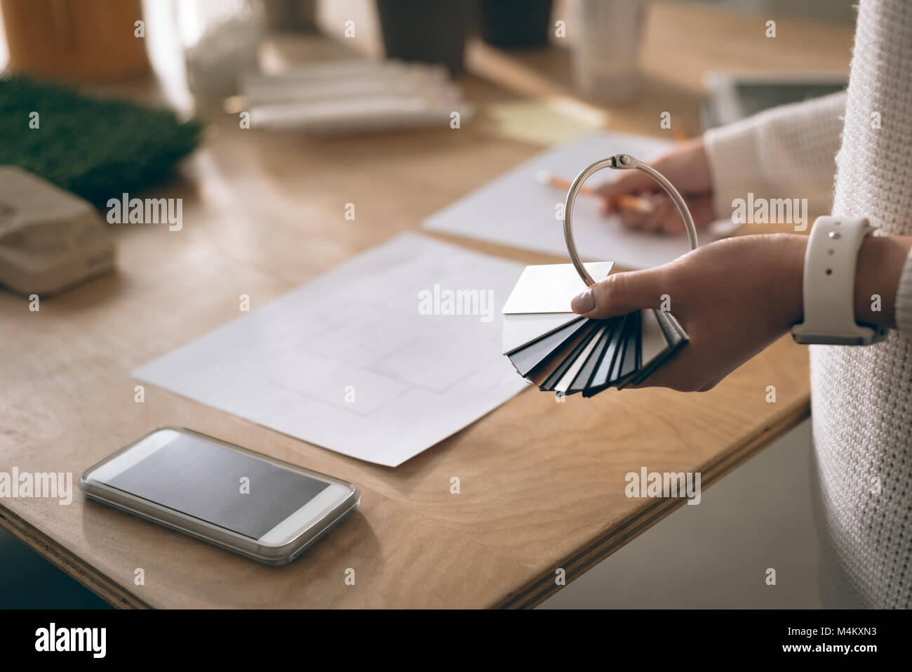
At full length, the smartphone measures close to 15.5 cm.
Width-wise, the phone case comes in at 5.8 cm.
A grasp on the smartphone requires a jaw opening of about 6.0 cm.
In the depth comparison of the white paper seen at (360, 354) and the smartphone, the closer one is the smartphone.
